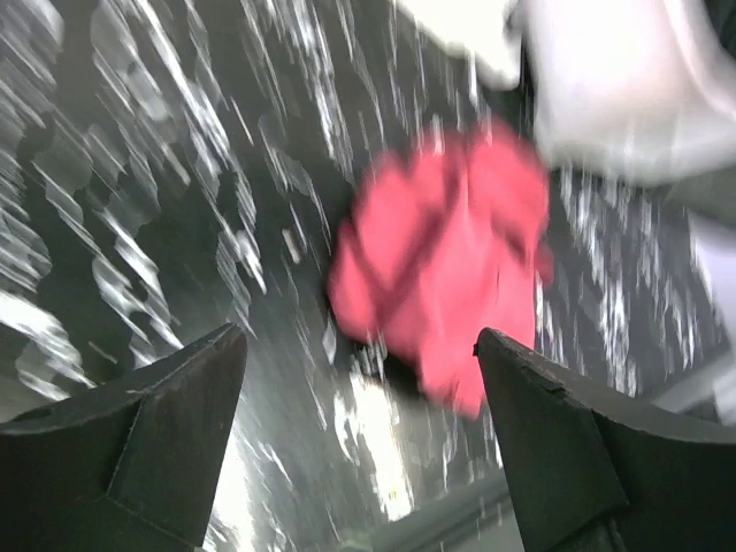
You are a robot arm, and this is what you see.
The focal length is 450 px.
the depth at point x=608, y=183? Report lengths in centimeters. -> approx. 57.1 centimetres
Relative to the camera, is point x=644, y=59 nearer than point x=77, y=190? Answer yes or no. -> no
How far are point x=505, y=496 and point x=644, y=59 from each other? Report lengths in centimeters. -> approx. 39.5 centimetres
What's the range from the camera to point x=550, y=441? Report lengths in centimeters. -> approx. 10.0 centimetres
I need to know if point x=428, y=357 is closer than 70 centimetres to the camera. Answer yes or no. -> yes
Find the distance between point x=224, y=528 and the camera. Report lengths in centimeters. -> approx. 25.6 centimetres
